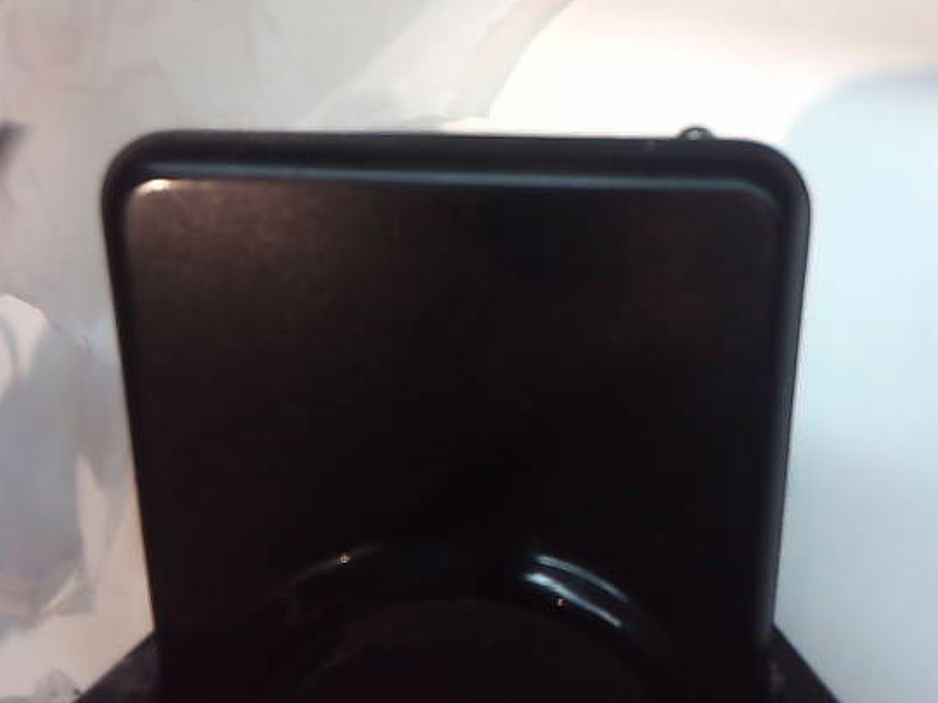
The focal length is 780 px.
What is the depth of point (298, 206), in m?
0.074
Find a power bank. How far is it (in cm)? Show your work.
Position in the image: (454, 407)
Edge pixels: (132, 433), (788, 433)
Size in the image = 788 − 132 = 656 px
Physical size ≈ 6.5 cm
Distance from the camera = focal length × physical size / size in the image = 780 × 6.5 / 656 = 7.7 cm
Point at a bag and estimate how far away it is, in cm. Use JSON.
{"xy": [239, 26], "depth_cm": 21.3}
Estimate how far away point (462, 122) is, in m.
0.193
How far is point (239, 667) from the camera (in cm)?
8.3
